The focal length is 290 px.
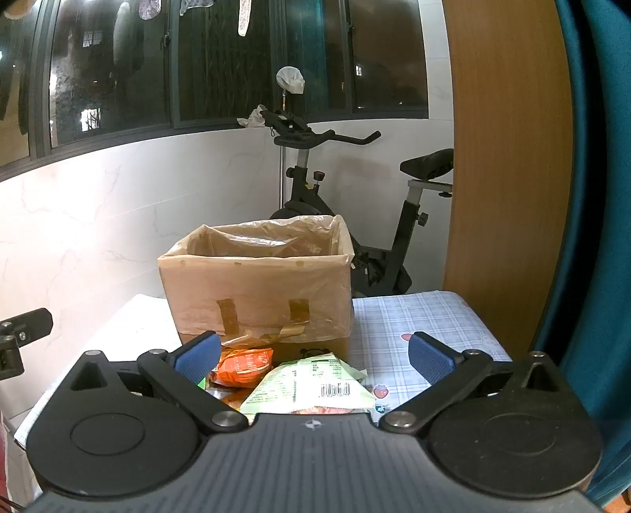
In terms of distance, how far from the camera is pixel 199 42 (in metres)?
1.240

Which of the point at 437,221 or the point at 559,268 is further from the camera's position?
the point at 437,221

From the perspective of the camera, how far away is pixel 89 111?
95.2 centimetres

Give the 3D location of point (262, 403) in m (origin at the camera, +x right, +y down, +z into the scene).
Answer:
(-0.057, 0.159, 0.304)

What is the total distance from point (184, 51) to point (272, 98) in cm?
67.5

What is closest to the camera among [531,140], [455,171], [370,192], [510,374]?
[510,374]

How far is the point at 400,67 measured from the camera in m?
1.171

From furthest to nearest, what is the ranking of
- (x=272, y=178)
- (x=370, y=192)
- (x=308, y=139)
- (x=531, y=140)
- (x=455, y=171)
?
(x=272, y=178)
(x=370, y=192)
(x=308, y=139)
(x=455, y=171)
(x=531, y=140)

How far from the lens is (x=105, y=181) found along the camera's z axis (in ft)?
3.271

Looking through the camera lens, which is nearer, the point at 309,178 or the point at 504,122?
the point at 504,122

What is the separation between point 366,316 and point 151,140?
118.6 cm

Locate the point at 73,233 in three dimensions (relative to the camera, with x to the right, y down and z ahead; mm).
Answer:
(-998, -120, 922)

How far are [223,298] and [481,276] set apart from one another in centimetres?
61.8

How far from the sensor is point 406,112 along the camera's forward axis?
4.073 ft

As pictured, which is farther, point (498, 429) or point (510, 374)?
point (510, 374)

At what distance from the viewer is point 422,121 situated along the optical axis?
45.40 inches

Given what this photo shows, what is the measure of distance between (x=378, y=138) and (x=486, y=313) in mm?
986

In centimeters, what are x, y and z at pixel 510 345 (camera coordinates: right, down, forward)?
(54.0, 22.9, 65.6)

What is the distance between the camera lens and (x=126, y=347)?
0.561m

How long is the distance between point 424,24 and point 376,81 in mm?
429

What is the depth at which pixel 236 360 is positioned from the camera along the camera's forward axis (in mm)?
395

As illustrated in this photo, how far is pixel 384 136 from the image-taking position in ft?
4.263

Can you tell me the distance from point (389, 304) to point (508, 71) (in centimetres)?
63.5
